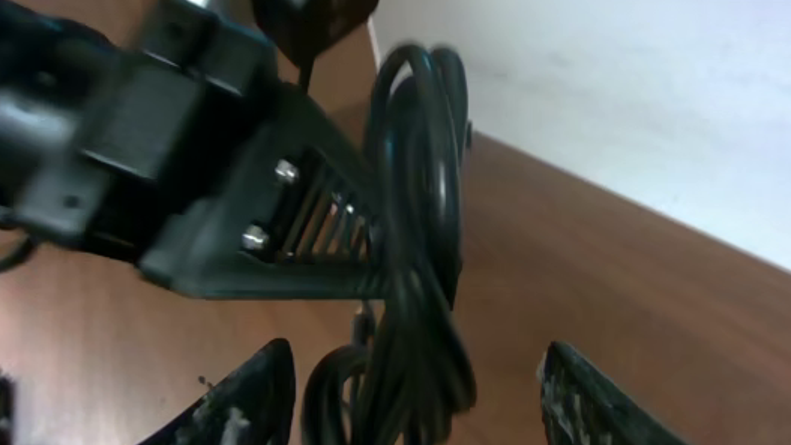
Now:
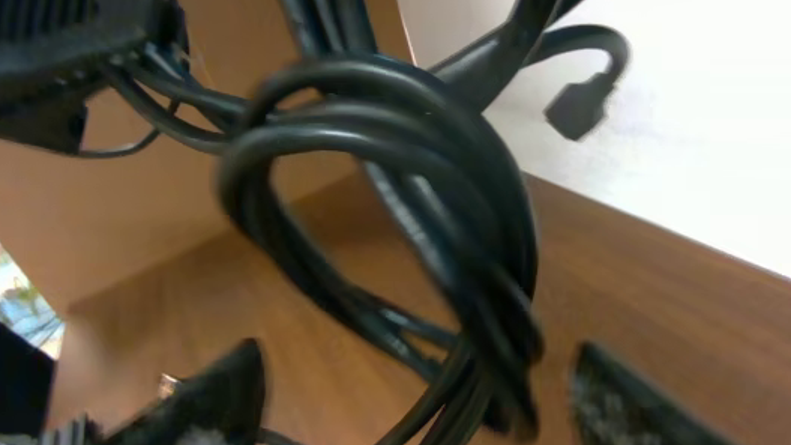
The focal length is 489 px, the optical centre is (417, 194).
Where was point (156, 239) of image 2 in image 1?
hidden
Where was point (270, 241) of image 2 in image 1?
moved
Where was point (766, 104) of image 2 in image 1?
[714, 69]
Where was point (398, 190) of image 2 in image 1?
moved
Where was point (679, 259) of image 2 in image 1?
[620, 219]
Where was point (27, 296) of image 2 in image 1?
out of view
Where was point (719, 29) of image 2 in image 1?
out of view
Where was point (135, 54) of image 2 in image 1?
moved
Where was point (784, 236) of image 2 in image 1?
[718, 199]
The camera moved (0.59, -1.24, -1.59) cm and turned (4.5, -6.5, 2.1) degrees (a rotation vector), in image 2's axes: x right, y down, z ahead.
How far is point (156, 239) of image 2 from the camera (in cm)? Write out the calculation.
In image 1: hidden, so can't triangulate
Estimated depth: about 91.1 cm
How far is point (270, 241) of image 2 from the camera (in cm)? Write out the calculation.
In image 1: it moved, so can't triangulate
Estimated depth: about 12.0 cm
